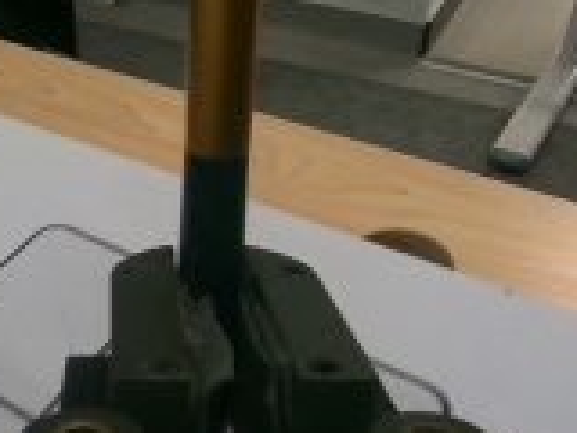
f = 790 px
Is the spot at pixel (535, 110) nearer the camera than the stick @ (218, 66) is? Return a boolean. False
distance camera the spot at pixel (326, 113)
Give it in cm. 165.5 cm.
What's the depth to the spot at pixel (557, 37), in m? 1.881 m.
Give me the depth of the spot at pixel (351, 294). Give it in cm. 35.9 cm.
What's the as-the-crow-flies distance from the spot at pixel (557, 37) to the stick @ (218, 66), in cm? 192.0 cm.
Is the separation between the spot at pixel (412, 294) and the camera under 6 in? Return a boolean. False
